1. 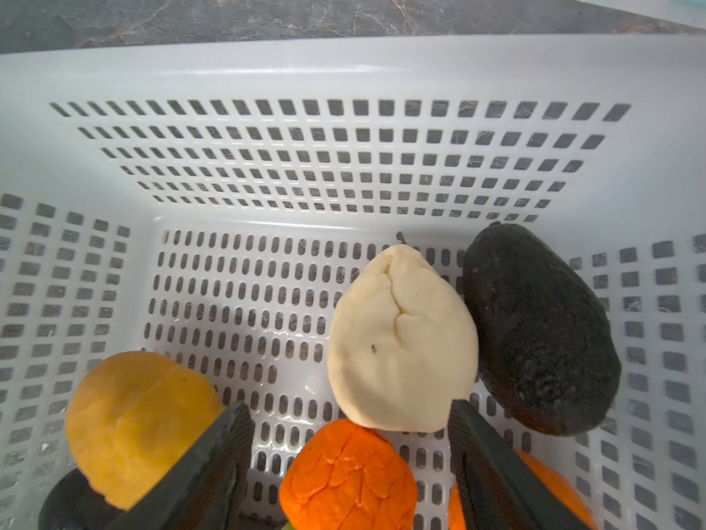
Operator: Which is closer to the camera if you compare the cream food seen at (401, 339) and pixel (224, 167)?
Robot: cream food seen at (401, 339)
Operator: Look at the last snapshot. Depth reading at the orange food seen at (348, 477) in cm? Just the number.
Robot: 13.3
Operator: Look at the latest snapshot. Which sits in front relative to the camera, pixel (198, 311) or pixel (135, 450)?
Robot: pixel (135, 450)
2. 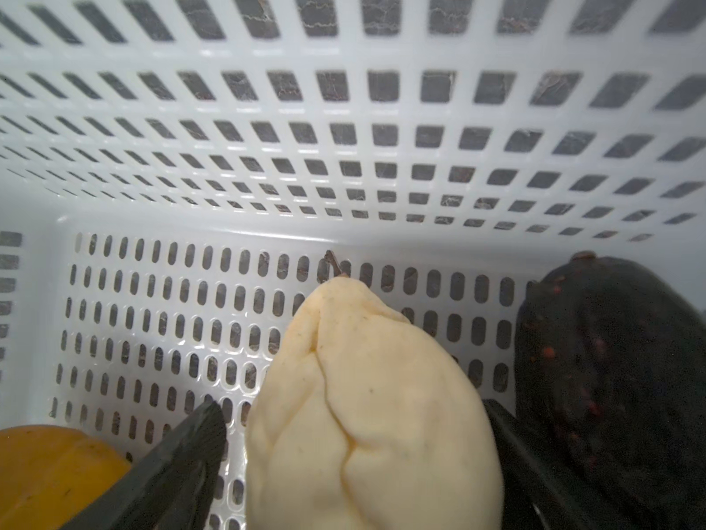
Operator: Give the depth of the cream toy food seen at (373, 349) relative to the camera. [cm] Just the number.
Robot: 7.8
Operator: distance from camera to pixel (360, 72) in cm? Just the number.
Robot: 5.6
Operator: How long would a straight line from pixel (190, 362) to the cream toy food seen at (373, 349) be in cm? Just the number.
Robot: 11.0
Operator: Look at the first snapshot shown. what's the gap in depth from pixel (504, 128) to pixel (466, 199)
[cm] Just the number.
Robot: 4.5
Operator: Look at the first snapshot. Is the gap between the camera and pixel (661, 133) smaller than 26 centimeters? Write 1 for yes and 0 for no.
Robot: 1
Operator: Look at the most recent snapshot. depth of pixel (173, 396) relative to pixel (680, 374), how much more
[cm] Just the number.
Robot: 7.8
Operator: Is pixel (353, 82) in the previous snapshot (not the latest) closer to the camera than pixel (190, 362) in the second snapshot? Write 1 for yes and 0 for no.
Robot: 1
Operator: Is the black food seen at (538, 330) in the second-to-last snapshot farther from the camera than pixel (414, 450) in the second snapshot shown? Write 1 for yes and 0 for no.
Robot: 1
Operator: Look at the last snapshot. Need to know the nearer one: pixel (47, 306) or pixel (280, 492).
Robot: pixel (280, 492)
